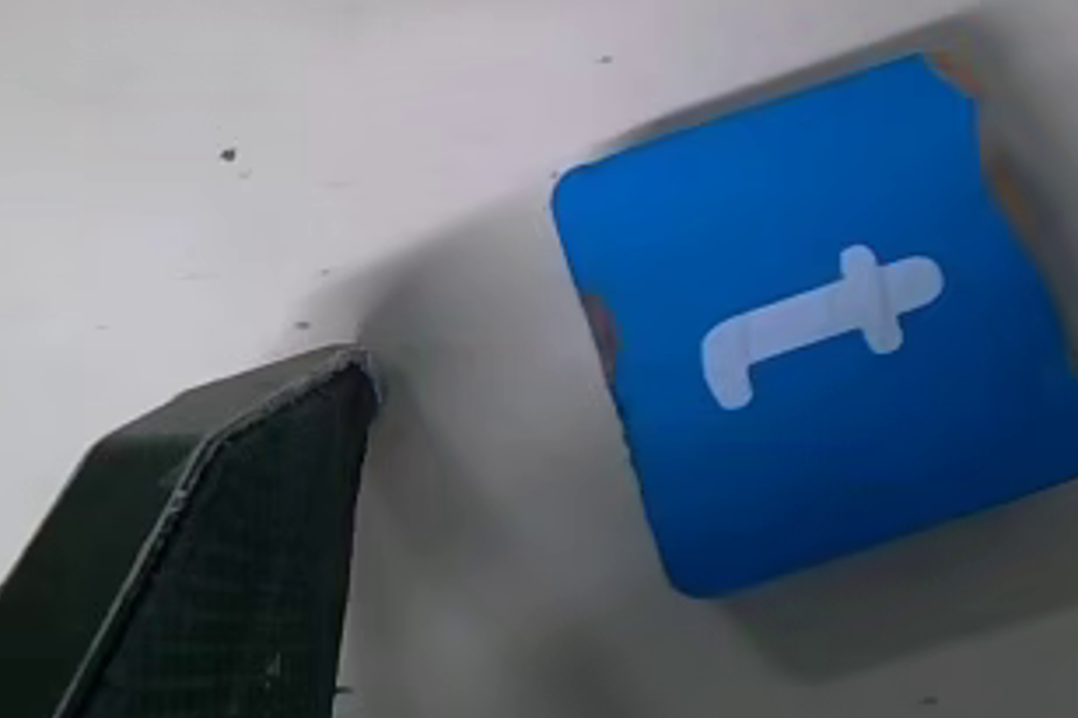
- Could you tell me whether the blue block would fit into a gap 1.9 centimeters wide? Answer yes or no.
= no
- Work out how far the blue block is from the camera's viewpoint. I need it in centimeters. Roughly is fine.
= 9
